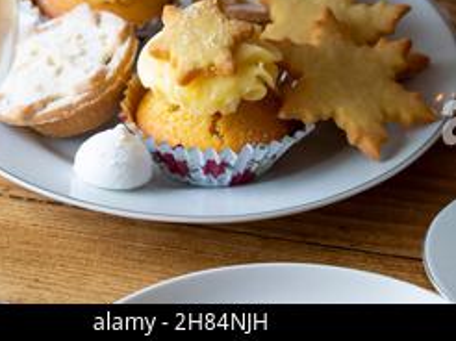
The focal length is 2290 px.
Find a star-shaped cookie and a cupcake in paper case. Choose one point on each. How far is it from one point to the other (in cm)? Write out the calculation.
Star-shaped cookie: at (351, 86), depth ≈ 108.6 cm
Cupcake in paper case: at (210, 99), depth ≈ 105.0 cm
Difference in the image plane ≈ 6.7 cm
Depth difference = 108.6 − 105.0 = 3.6 cm
Total distance = √(difference in the image plane² + depth difference²) = √(6.7² + 3.6²) = 7.6 cm
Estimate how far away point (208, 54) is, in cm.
104.5
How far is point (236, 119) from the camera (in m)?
1.06
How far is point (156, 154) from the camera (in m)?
1.08
